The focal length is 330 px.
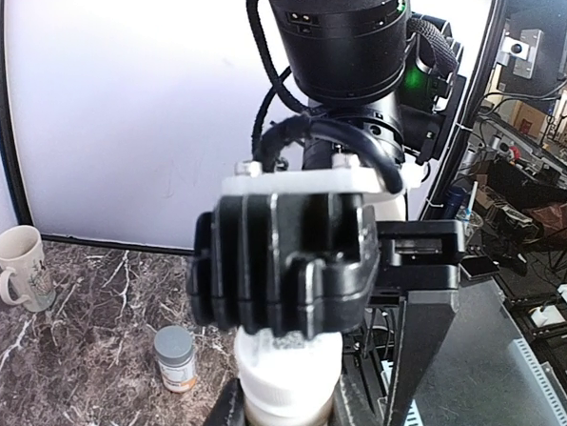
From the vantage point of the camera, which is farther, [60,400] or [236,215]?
[60,400]

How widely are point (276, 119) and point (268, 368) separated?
1.934 ft

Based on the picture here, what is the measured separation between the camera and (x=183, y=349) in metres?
0.377

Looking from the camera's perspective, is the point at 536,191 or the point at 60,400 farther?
the point at 536,191

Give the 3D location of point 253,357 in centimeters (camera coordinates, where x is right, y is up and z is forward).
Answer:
(-0.7, -3.2, 6.8)

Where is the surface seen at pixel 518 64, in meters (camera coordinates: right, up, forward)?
(0.518, 0.329, 0.541)

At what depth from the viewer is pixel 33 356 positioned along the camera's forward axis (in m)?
0.391

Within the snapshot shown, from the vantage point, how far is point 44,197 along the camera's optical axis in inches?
25.33

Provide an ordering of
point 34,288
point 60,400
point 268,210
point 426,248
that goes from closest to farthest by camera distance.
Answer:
point 268,210
point 426,248
point 60,400
point 34,288

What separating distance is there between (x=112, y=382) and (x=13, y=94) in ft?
2.008

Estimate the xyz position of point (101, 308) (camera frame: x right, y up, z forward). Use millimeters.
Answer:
(-331, -172, 514)

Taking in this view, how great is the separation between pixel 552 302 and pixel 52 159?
1.358m

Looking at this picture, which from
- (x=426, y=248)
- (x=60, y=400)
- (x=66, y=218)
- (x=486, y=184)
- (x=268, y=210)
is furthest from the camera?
(x=486, y=184)

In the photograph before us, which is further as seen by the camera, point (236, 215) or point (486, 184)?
point (486, 184)

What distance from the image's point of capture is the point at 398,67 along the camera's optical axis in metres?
0.124

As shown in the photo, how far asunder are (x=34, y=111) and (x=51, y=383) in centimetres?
53.4

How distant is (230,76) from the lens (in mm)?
560

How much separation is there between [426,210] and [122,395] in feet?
2.433

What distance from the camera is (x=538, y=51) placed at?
47.2cm

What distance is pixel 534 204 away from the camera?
2638mm

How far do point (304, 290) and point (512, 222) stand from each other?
10.875ft

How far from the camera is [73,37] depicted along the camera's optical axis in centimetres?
47.1

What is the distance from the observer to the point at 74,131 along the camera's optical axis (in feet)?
1.877
